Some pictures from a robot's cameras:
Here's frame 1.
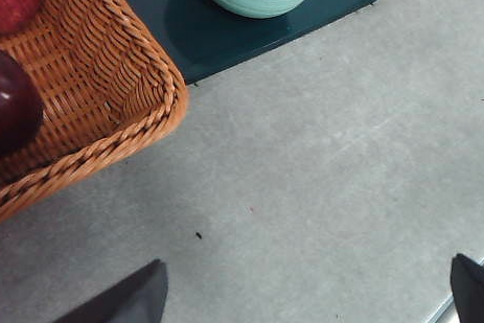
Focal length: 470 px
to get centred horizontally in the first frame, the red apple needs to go right.
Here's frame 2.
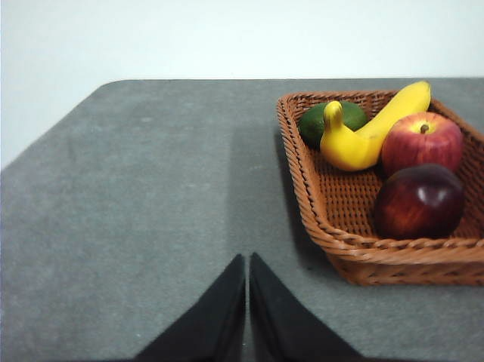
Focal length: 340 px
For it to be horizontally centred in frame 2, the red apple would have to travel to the left.
